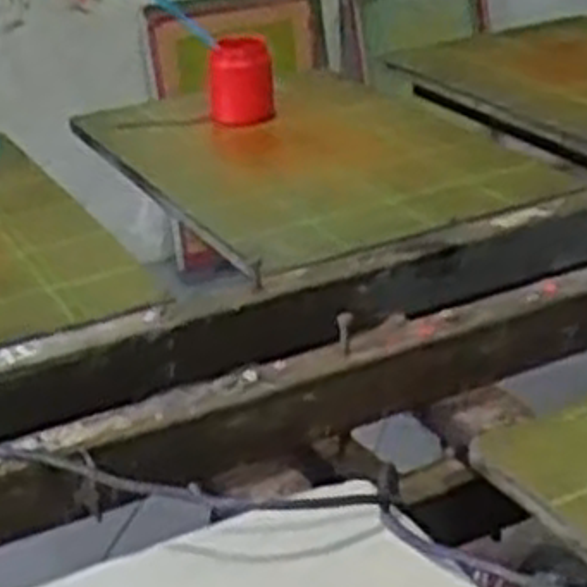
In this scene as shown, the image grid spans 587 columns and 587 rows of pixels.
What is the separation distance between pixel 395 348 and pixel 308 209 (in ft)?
1.149

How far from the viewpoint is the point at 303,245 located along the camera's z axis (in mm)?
1204

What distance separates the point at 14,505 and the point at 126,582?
10.9 centimetres

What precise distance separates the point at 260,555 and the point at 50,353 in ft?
0.900

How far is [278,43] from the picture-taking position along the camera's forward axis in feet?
9.469

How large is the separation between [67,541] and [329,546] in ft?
0.600

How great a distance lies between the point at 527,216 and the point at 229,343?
0.335 meters

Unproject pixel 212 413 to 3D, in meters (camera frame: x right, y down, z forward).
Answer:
(-0.058, 0.087, 0.889)

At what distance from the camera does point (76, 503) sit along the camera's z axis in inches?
33.29

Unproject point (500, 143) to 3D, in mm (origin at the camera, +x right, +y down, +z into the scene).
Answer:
(251, -182, 1500)

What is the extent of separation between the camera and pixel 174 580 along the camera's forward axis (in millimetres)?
777

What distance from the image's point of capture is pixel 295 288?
1056mm

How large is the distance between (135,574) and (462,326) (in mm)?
338

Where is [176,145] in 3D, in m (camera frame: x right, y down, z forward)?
(-0.135, -0.170, 1.409)

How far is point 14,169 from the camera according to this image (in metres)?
1.466

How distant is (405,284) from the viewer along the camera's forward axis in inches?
43.82

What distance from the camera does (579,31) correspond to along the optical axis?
1.843m

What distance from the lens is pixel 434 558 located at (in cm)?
78.7
